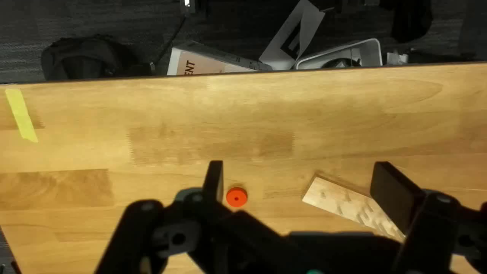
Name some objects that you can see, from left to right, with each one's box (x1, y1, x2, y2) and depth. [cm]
yellow tape strip: [5, 89, 38, 143], 44.1 cm
black backpack: [41, 35, 151, 80], 110.3 cm
orange round disc: [226, 187, 247, 207], 49.2 cm
white paper sheet: [259, 0, 325, 70], 120.4 cm
wooden peg board: [302, 177, 404, 241], 48.7 cm

